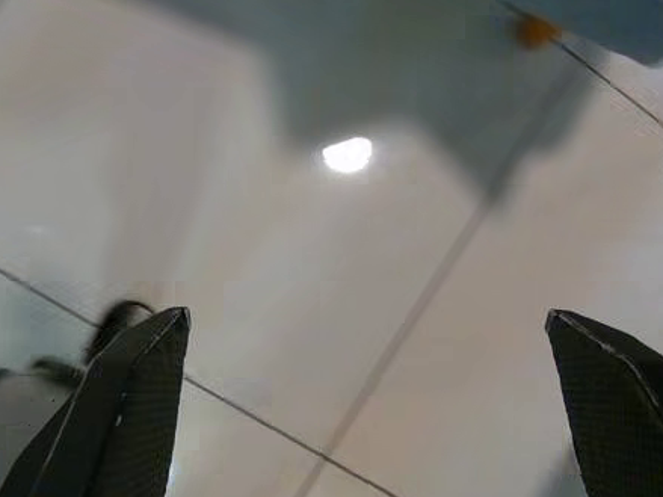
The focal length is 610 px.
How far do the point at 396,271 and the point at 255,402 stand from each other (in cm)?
22.1

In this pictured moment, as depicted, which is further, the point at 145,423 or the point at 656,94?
the point at 656,94

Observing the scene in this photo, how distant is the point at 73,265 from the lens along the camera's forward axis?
25.56 inches

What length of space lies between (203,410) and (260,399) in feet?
0.213

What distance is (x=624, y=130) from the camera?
776 mm

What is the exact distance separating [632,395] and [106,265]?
63.8 cm

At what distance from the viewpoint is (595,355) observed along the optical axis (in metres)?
0.097

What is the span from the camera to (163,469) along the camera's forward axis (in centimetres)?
9.5

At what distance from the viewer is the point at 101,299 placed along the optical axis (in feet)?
2.151

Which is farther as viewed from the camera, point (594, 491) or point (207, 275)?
point (207, 275)

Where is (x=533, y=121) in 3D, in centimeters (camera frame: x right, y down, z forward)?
(24.5, -15.4, 74.8)

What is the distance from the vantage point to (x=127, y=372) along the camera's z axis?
0.274ft

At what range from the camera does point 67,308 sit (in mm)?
650

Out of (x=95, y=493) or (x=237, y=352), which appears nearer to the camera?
(x=95, y=493)

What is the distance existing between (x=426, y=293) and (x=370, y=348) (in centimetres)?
9.2

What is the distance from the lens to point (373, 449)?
729 mm

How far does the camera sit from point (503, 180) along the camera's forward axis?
74.0 cm

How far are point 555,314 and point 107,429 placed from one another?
0.083 m

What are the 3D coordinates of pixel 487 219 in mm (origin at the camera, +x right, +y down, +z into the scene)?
(186, -35, 737)

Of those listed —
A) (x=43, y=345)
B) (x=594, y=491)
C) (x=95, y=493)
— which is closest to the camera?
(x=95, y=493)

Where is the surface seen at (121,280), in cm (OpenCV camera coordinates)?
(-22.8, 3.4, 65.9)

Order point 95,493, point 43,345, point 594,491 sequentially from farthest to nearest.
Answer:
point 43,345, point 594,491, point 95,493
